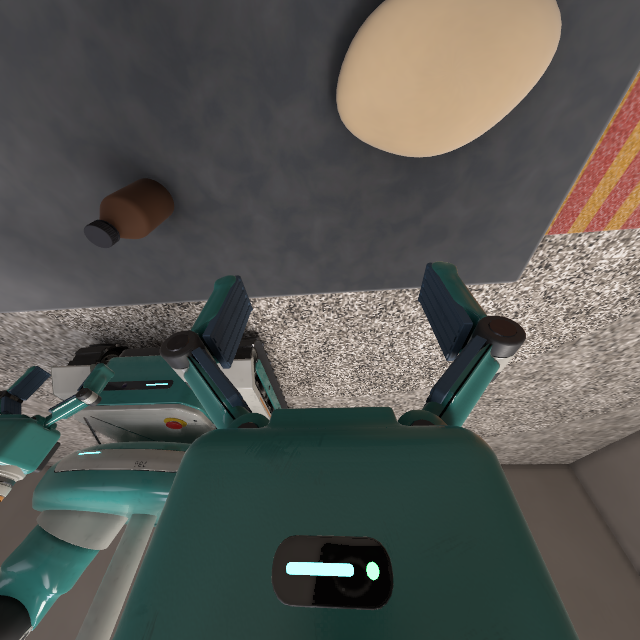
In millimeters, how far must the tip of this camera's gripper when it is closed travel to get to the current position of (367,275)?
338

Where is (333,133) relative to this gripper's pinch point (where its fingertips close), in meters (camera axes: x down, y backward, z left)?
(-0.218, -0.173, -0.010)

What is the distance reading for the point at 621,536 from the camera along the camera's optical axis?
3.676 ft

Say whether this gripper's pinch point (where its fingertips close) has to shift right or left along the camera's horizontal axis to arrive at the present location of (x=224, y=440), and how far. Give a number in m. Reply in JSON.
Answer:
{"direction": "left", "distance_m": 0.028}

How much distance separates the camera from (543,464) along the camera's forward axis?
137.7cm

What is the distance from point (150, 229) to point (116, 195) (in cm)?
4.7

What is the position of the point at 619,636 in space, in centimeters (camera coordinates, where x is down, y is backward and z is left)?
(124.6, -95.5, -117.9)

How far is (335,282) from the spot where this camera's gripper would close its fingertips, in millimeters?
340

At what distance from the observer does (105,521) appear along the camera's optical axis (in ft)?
1.696

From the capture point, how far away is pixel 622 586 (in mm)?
1042

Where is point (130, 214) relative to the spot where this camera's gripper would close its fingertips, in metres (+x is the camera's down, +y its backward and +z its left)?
(-0.110, -0.162, 0.238)

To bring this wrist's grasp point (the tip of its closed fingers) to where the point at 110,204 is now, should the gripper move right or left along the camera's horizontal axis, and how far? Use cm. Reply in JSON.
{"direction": "left", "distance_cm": 25.6}

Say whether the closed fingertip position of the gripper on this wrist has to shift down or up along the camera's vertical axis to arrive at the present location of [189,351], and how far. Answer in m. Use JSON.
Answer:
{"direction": "down", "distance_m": 0.031}

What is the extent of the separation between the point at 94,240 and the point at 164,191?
0.124 metres

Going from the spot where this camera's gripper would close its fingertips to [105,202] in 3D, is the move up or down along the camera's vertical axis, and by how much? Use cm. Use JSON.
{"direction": "up", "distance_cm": 12.2}

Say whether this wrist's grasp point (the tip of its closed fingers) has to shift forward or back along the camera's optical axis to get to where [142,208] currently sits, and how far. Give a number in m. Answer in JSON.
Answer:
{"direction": "forward", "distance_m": 0.172}

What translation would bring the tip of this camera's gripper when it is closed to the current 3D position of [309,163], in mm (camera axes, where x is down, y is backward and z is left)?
(-196, -197, 21)

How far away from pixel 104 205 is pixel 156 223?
5.5 cm

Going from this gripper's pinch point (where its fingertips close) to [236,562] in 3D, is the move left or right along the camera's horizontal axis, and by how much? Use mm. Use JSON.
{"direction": "left", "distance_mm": 21}

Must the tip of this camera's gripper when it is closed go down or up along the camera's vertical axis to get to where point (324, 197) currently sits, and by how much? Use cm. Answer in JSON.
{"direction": "up", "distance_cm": 16.4}
